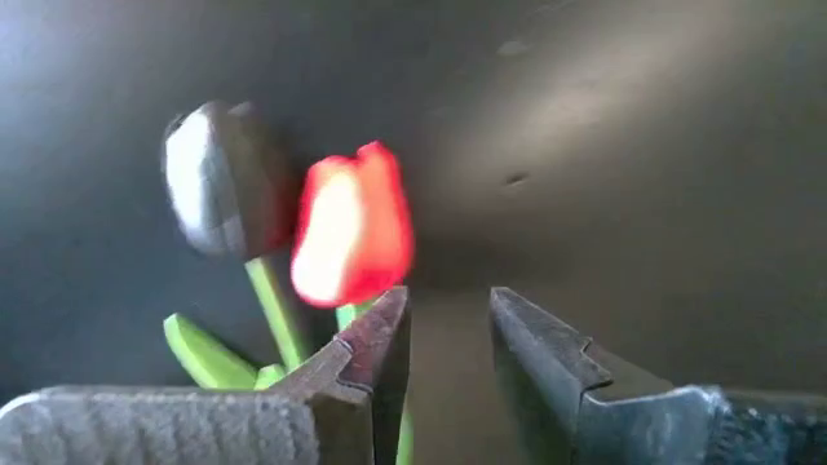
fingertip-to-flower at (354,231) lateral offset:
2.5 cm left.
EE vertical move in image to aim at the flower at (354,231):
Up.
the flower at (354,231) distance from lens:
10.0 cm.
